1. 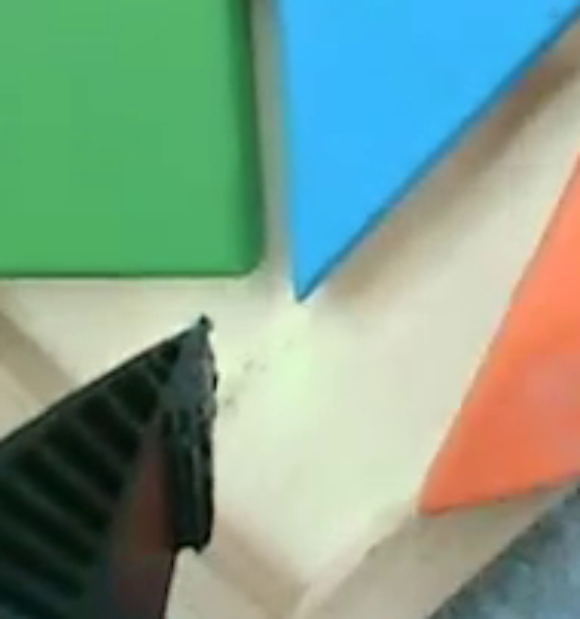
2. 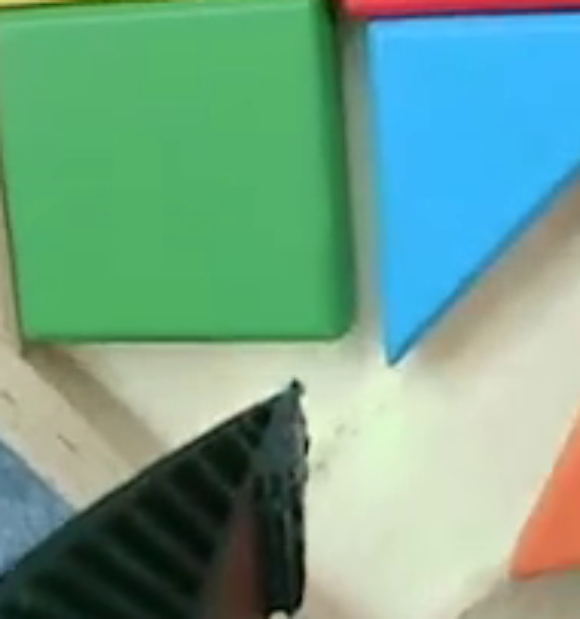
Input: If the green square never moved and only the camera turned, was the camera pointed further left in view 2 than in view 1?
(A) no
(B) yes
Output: (B) yes
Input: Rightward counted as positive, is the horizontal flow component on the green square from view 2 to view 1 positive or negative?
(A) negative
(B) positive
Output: (A) negative
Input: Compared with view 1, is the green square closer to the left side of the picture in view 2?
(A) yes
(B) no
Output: (B) no
